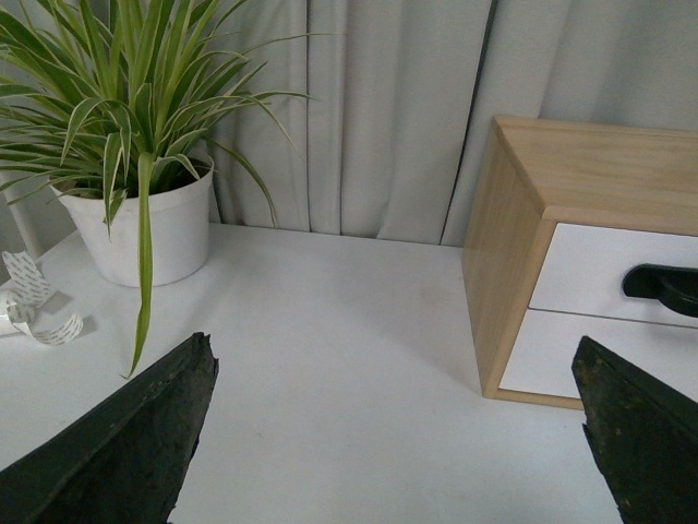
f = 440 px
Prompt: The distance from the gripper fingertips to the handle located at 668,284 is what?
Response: Estimated at 309 mm.

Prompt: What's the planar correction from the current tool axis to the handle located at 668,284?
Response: To line the gripper up with the handle located at 668,284 in its own frame, it should move 224 mm to the right and 99 mm down.

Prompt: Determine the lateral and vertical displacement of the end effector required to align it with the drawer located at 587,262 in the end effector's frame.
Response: Move the gripper 173 mm to the right and 92 mm down.

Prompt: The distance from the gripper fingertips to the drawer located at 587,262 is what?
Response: Estimated at 287 mm.

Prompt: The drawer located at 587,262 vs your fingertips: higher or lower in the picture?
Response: The drawer located at 587,262 is higher in the picture.

